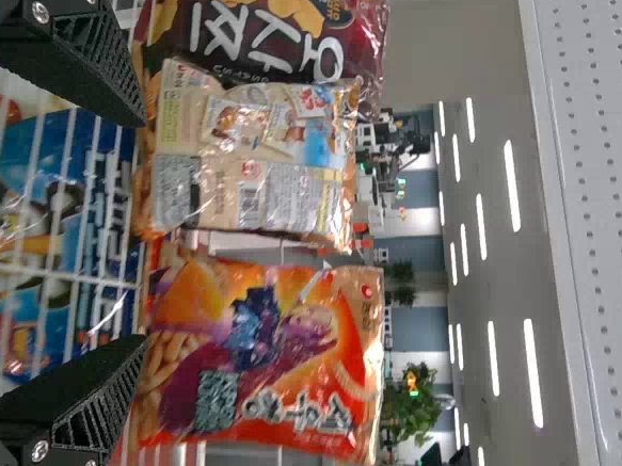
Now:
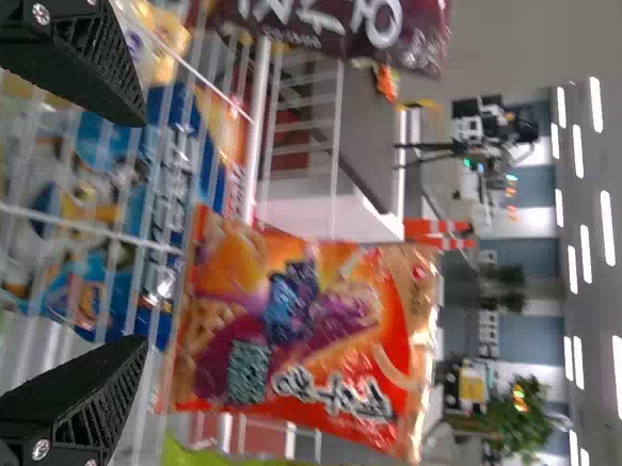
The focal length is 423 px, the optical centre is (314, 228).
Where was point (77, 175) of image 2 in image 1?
[0, 203]
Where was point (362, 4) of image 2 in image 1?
[309, 47]
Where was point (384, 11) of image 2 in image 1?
[328, 54]
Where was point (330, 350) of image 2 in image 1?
[295, 371]
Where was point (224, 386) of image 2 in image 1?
[192, 416]
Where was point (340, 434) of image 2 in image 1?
[306, 449]
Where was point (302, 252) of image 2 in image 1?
[262, 278]
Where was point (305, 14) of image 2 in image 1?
[254, 52]
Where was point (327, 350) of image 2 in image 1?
[292, 371]
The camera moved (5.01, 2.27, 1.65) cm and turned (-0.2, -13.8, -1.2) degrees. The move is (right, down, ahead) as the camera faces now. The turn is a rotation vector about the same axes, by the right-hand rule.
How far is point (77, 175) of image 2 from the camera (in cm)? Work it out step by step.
Same point in image 1: (0, 203)
Lens distortion: small
With the camera's turn undone = (0, 203) rotated by (0.2, 13.8, 1.2) degrees = (137, 200)
Parallax in x = 137 - 77 = 60 px
Pixels from centre = 137 - 314 = -177 px
Depth = (focal length · move right - pixels from centre · move ahead) / parallax = (423 · 5.01 - (-177) · 1.65) / 60 = (2119.23 - (-292.05)) / 60 = 2411.28 / 60 = 40.2 cm
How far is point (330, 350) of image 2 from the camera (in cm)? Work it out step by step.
Same point in image 1: (295, 371)
Lens distortion: small
With the camera's turn undone = (295, 371) rotated by (0.2, 13.8, 1.2) degrees = (395, 372)
Parallax in x = 395 - 330 = 65 px
Pixels from centre = 395 - 314 = 81 px
Depth = (focal length · move right - pixels from centre · move ahead) / parallax = (423 · 5.01 - 81 · 1.65) / 65 = (2119.23 - 133.65) / 65 = 1985.58 / 65 = 30.5 cm
